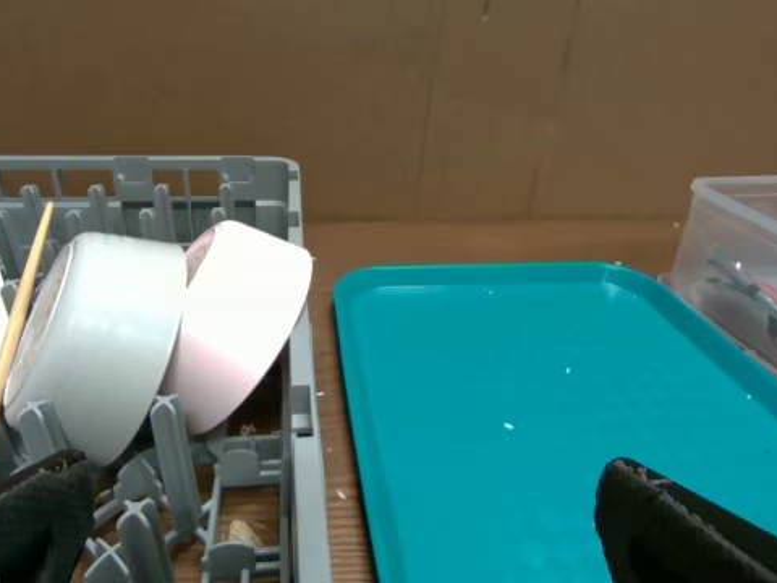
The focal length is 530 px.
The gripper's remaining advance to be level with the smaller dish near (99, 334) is 11.9 centimeters.
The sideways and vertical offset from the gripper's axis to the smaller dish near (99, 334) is 10.4 centimeters to the left and 4.1 centimeters down.
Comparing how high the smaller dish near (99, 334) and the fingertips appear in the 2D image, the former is higher.
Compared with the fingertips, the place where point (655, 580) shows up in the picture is lower.
